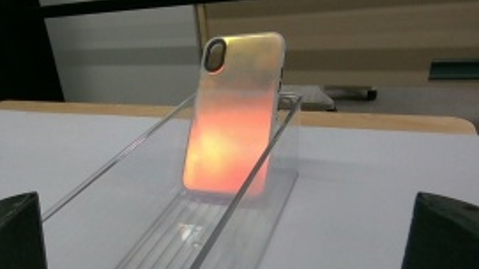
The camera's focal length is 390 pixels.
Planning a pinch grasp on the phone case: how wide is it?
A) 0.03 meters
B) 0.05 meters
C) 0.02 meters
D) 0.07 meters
D)
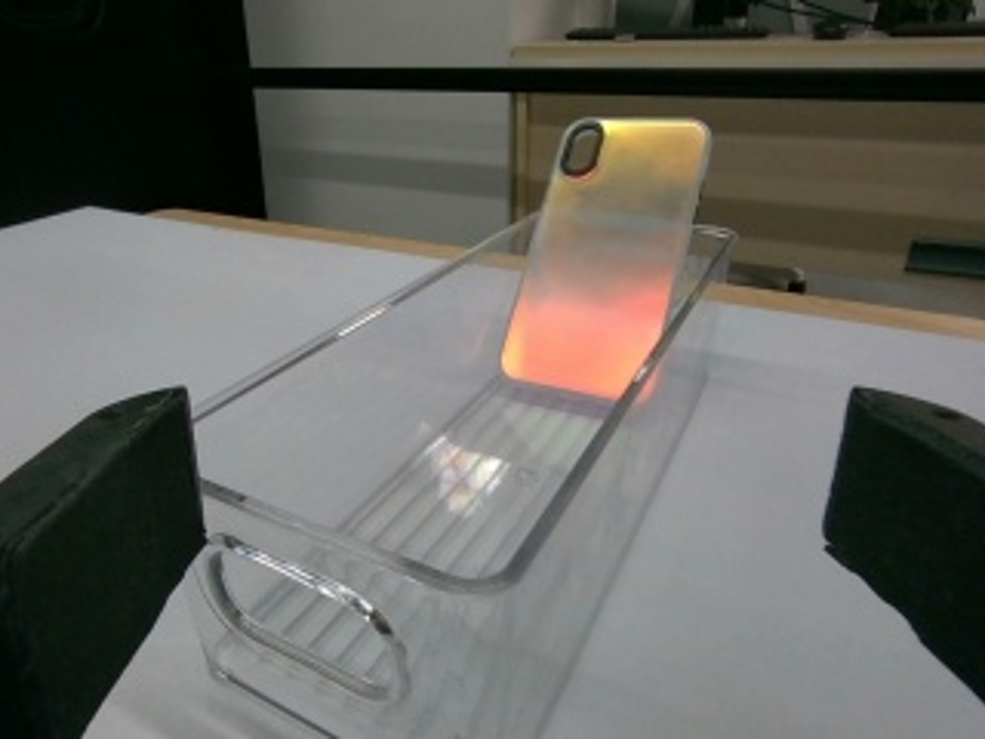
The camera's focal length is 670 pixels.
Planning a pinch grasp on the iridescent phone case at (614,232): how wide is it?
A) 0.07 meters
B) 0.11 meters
A)
